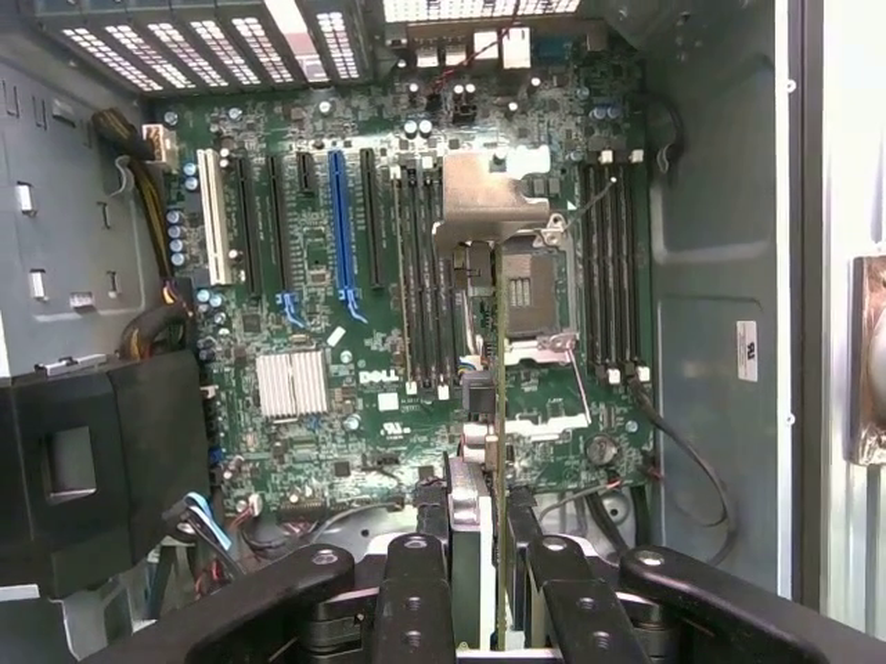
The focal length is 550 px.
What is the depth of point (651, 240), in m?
0.371
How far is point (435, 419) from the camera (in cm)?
37.7
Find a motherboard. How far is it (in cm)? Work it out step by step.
Location: (346, 325)
Edge pixels: (195, 305), (648, 264)
Apparent span = sqrt((648 - 195)^2 + (305 - 264)^2) = 455 px
True span: about 30.6 cm
Distance = focal length * true span / apparent span = 550 * 30.6 / 455 = 37.0 cm
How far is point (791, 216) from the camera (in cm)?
22.4
